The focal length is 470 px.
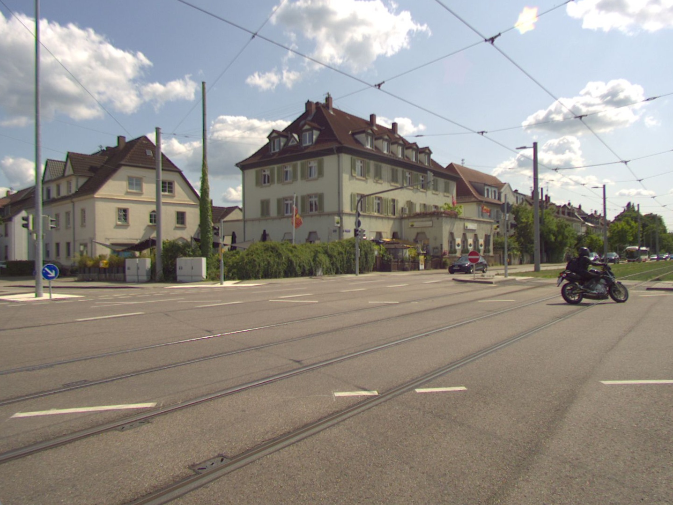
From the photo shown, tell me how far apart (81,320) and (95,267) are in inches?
1061

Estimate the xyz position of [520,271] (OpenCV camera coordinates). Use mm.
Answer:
(10640, 1049, 27102)

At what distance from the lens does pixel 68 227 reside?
46361 millimetres

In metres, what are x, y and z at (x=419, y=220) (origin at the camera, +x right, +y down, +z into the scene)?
(8.01, -2.97, 44.87)

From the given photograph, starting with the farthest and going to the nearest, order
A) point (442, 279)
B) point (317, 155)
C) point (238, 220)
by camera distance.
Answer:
point (238, 220)
point (317, 155)
point (442, 279)

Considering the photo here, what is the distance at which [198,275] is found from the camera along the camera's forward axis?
28.3 metres

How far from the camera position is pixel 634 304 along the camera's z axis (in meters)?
11.1

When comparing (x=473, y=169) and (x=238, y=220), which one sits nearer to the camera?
(x=238, y=220)

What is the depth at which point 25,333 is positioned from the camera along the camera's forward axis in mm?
8228

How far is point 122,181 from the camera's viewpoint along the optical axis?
4348 cm

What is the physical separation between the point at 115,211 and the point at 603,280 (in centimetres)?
4115

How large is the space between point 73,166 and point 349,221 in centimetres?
2807

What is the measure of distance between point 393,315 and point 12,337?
7023 millimetres

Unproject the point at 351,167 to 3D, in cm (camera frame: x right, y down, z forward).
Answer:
(134, -704, 4000)

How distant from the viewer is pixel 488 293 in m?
15.1

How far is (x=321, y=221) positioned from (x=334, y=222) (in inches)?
95.4

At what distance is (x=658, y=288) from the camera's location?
1514cm

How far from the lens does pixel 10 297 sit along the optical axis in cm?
1740

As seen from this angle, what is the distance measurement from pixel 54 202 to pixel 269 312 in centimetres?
4722

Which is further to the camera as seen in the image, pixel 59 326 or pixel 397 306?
pixel 397 306

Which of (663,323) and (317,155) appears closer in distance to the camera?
(663,323)

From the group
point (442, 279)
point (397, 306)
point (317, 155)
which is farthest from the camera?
point (317, 155)

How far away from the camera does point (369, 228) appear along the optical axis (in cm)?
4213
